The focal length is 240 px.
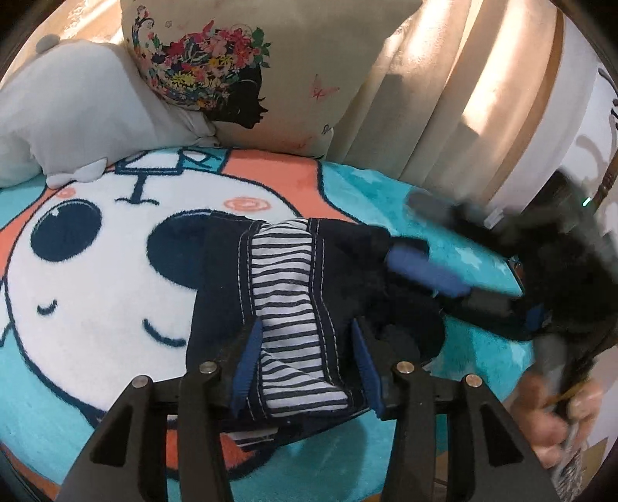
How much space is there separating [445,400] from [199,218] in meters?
0.222

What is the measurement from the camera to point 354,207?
0.296m

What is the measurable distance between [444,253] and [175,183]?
0.360 meters

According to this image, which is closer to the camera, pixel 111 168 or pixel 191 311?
pixel 191 311

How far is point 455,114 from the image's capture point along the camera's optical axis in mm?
344

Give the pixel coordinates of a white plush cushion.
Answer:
[77,116]

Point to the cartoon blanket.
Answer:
(97, 278)

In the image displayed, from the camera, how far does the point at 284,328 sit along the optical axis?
0.374 ft

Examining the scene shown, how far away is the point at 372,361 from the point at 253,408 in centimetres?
5.2

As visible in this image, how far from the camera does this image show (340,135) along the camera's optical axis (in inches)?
14.00

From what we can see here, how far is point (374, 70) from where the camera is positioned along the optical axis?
0.860 ft

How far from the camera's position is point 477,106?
344mm

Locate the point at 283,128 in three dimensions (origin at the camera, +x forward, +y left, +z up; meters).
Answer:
(0.286, 0.031, 0.177)

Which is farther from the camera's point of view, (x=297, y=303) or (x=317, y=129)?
(x=317, y=129)

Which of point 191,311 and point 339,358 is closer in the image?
point 339,358

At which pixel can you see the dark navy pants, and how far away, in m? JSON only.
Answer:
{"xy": [301, 297], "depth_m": 0.126}

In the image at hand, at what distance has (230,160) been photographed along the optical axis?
0.919ft

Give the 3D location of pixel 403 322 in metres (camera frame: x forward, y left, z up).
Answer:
(0.131, -0.058, -0.038)

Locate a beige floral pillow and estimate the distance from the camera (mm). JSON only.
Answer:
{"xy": [240, 77], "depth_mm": 202}

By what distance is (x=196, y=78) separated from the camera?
0.630 ft

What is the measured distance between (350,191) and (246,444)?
1.015ft
